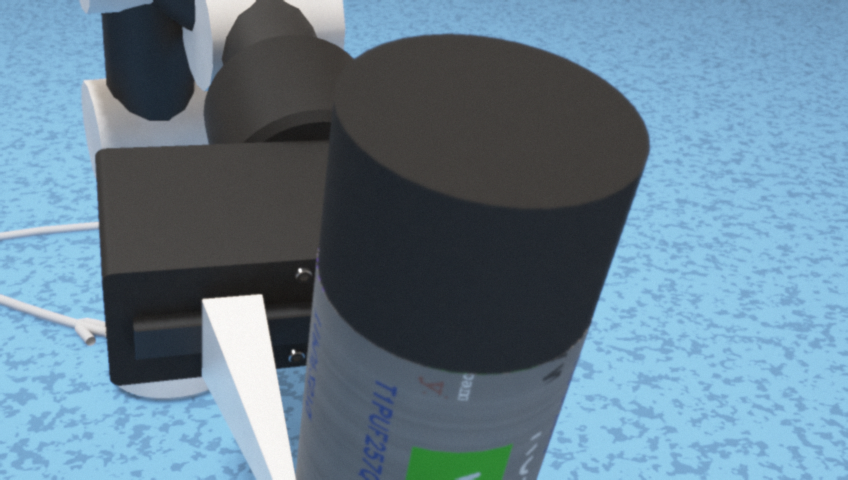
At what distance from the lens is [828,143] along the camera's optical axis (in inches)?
37.25

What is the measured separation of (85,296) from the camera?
0.63 m

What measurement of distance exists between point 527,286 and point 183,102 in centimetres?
33.8

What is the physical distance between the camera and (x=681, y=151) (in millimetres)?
918

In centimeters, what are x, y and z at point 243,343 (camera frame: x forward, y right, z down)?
(26.9, -5.0, 2.8)

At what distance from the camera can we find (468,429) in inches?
7.72

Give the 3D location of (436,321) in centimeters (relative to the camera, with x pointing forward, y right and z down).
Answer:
(17.8, 0.2, 1.5)

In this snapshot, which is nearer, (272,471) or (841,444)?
(272,471)

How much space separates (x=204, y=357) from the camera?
0.29 m

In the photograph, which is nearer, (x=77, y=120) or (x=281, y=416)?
(x=281, y=416)

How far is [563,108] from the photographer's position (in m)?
0.19

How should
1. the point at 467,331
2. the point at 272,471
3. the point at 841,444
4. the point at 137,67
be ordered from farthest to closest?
the point at 841,444, the point at 137,67, the point at 272,471, the point at 467,331

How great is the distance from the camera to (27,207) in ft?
2.53

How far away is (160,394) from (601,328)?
0.27 metres

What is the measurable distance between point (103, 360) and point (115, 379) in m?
0.28

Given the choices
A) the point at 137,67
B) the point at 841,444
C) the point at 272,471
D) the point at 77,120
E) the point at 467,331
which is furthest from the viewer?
the point at 77,120

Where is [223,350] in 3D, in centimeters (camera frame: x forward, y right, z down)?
(26.6, -5.5, 3.0)

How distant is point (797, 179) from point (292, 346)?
663 mm

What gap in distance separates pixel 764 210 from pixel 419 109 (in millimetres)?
664

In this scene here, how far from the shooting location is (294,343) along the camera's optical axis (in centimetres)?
29.8

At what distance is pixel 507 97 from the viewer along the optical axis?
189mm

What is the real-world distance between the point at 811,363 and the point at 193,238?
41.4cm

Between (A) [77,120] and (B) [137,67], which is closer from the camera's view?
(B) [137,67]
